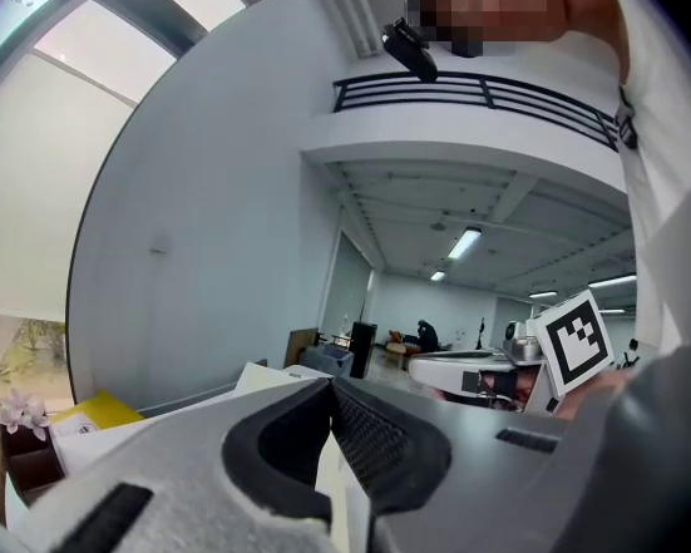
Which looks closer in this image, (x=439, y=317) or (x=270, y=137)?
(x=270, y=137)

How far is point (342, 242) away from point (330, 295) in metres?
0.931

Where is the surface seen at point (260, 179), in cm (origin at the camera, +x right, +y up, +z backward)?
(-58.8, 69.2, -118.2)

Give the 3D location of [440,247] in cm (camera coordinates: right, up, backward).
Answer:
(201.6, 61.7, -382.7)

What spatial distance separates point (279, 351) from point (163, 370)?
1.093 m

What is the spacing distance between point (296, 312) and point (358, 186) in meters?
1.788

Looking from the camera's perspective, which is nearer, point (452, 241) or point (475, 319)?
point (452, 241)

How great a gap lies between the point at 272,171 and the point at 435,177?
1673 mm

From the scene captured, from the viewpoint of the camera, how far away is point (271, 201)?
1334mm

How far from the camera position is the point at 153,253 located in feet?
2.037

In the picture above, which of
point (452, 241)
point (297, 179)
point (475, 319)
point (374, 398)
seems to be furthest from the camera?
point (475, 319)

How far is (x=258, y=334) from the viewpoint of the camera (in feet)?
4.594

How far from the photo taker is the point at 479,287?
458.0 cm

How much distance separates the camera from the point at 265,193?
49.41 inches

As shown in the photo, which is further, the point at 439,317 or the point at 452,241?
the point at 439,317

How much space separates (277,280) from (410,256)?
4099 mm

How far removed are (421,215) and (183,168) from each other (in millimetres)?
2910

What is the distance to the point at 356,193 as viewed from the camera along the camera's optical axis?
259.7cm

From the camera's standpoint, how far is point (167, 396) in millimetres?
669

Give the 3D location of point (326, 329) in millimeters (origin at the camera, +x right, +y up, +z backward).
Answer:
(-310, -889, -3099)

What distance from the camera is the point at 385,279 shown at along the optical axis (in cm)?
527.3

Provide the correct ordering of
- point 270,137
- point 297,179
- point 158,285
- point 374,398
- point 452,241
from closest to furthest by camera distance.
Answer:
point 374,398, point 158,285, point 270,137, point 297,179, point 452,241

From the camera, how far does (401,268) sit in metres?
5.034
